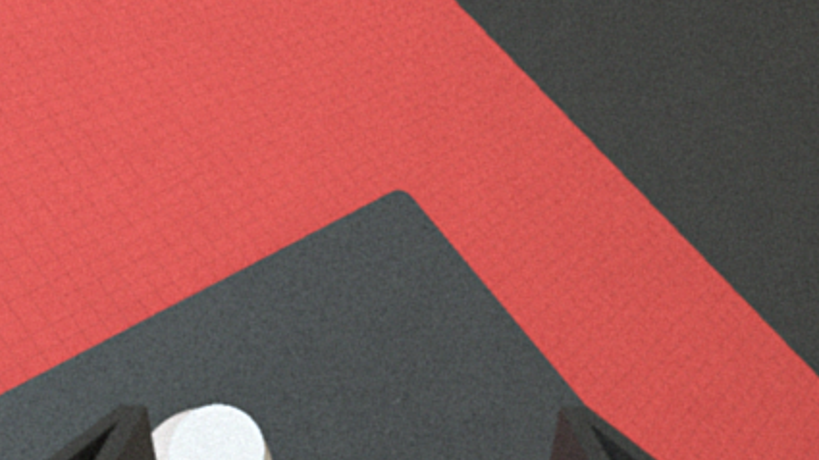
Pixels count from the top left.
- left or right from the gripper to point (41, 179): left
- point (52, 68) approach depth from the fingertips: 33.4 cm
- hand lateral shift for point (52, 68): 18.7 cm left
